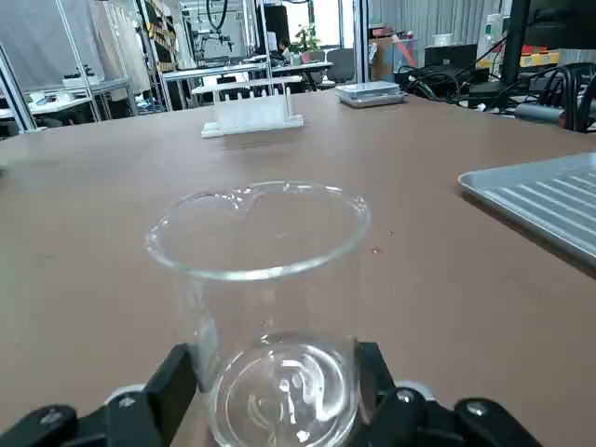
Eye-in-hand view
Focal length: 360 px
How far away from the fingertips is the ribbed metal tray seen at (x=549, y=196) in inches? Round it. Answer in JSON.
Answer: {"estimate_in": 12}
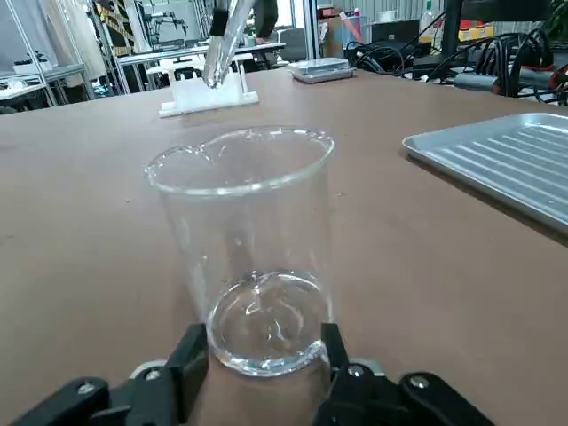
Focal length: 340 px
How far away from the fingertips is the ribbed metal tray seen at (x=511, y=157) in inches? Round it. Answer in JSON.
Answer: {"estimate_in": 12}
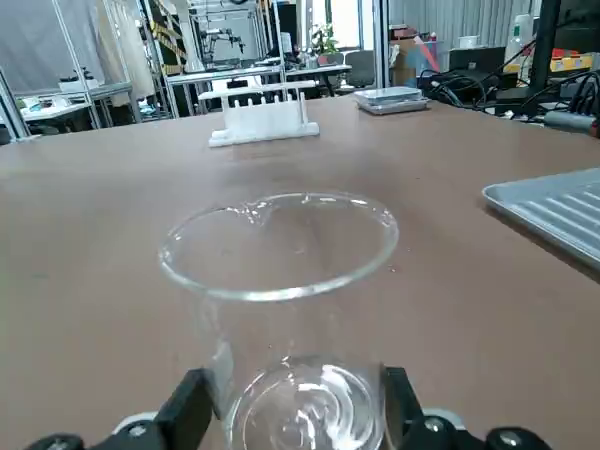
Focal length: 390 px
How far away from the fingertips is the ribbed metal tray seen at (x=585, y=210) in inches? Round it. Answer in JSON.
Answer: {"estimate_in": 12}
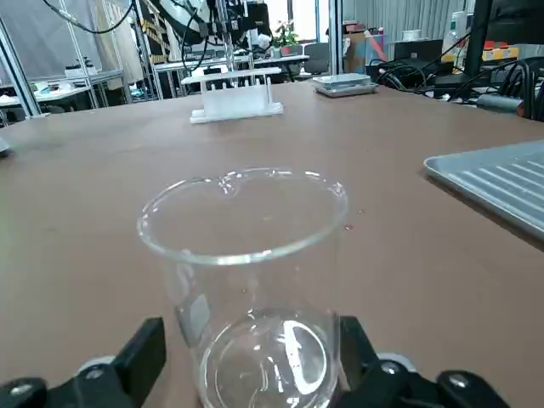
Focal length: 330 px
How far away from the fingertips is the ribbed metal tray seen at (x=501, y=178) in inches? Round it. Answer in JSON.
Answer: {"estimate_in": 13}
